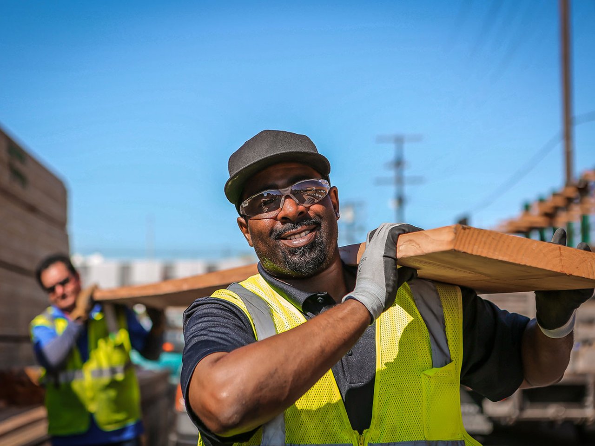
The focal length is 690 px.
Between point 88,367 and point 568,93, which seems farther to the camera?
point 568,93

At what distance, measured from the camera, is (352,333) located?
5.93ft

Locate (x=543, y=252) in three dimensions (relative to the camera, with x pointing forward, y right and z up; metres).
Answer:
(1.86, 0.66, -0.08)

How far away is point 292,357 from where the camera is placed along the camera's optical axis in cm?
173

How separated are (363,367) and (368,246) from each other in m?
0.41

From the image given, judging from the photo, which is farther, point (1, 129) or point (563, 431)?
point (563, 431)

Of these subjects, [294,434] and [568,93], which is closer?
[294,434]

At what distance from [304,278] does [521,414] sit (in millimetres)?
7027

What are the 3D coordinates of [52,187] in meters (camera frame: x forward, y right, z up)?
(9.11, -3.22, 0.47)

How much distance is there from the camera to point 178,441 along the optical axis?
23.9ft

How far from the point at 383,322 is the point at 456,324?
0.27m

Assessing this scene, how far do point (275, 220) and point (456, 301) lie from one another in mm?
675

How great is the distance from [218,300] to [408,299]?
641mm

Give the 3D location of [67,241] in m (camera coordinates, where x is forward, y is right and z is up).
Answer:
(9.97, -3.32, -0.27)

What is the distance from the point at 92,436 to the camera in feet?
15.3

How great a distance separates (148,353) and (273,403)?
3.63 metres

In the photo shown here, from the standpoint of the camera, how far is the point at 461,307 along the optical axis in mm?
2373

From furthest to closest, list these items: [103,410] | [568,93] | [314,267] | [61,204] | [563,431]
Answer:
[568,93] > [563,431] > [61,204] > [103,410] > [314,267]

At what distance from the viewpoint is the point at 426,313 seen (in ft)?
7.51

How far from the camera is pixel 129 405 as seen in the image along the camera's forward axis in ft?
16.0

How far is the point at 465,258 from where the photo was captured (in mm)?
1862

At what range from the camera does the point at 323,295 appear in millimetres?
2312

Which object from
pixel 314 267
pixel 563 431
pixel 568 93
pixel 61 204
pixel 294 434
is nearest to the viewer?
pixel 294 434
